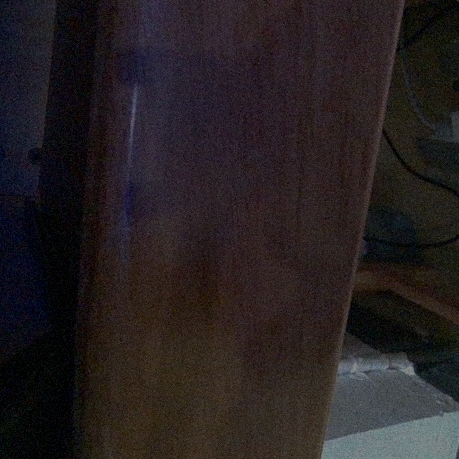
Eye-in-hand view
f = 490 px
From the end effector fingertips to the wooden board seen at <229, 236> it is 1.4 inches.
